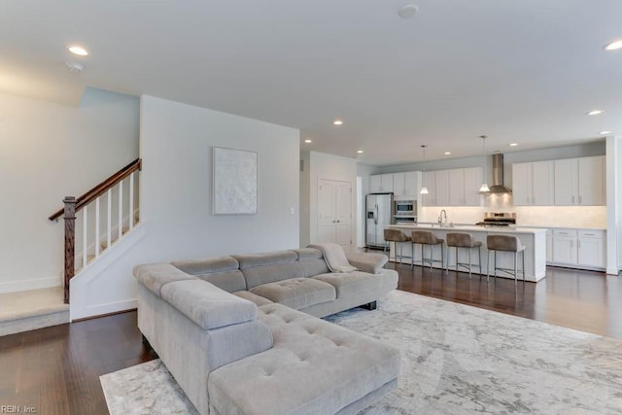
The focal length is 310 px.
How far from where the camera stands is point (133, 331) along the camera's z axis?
312 centimetres

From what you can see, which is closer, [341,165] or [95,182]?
[95,182]

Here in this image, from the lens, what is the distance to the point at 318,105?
4223 millimetres

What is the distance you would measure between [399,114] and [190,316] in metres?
4.06

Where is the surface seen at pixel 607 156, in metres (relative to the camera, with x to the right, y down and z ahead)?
(5.89, -1.00, 6.07)

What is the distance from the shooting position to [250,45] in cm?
267

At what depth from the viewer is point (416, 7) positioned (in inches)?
83.7

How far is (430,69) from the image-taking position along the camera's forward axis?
3.12 metres

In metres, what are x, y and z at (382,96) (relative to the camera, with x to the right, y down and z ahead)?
(0.91, -1.41, 3.89)

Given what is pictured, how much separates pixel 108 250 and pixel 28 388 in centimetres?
172

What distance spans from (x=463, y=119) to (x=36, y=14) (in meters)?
5.12

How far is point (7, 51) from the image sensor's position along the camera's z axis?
2771 mm

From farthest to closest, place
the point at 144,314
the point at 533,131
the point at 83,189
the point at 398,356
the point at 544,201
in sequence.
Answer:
the point at 544,201 → the point at 533,131 → the point at 83,189 → the point at 144,314 → the point at 398,356

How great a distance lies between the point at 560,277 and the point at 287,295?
18.4 ft

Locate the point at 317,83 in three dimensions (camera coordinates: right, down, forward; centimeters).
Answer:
(7, -141, 348)

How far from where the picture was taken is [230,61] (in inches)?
117

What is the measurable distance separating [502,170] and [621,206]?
2342mm

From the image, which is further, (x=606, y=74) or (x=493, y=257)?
(x=493, y=257)

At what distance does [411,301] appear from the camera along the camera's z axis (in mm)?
4156

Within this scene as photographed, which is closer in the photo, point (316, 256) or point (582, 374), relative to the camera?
point (582, 374)

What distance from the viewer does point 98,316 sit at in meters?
3.50

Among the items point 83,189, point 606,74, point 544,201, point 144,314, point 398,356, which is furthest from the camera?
point 544,201

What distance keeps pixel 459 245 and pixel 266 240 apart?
3.62 m
